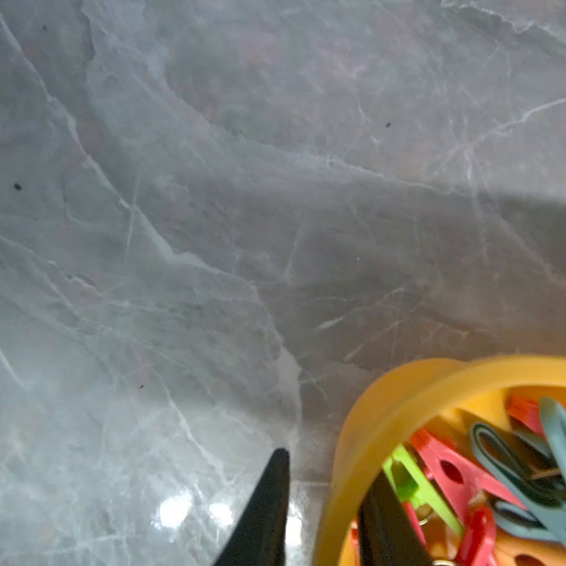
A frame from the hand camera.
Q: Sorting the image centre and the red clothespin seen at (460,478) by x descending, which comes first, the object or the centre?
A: the object
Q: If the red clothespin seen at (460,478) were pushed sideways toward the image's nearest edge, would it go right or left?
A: right
